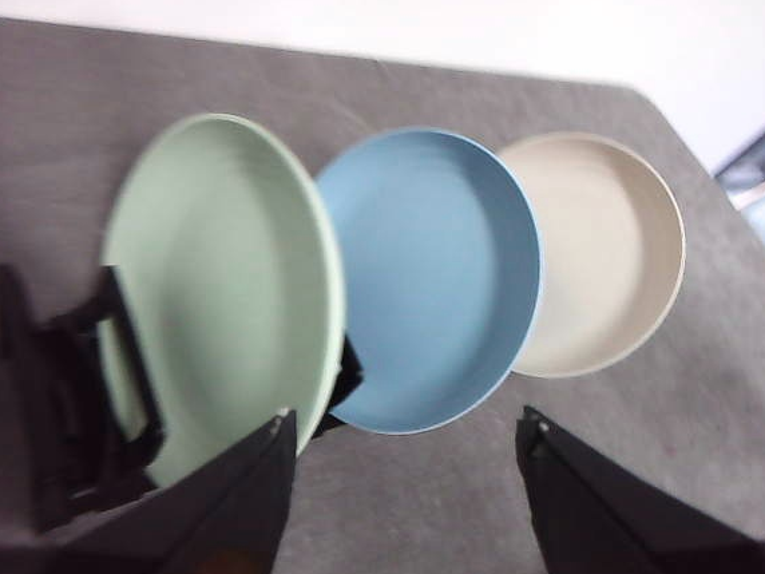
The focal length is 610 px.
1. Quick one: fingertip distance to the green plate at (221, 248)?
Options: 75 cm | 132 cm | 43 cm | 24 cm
24 cm
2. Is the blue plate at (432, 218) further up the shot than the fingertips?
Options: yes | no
yes
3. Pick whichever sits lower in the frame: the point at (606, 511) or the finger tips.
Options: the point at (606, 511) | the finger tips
the point at (606, 511)
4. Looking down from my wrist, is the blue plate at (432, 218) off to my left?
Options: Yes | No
No
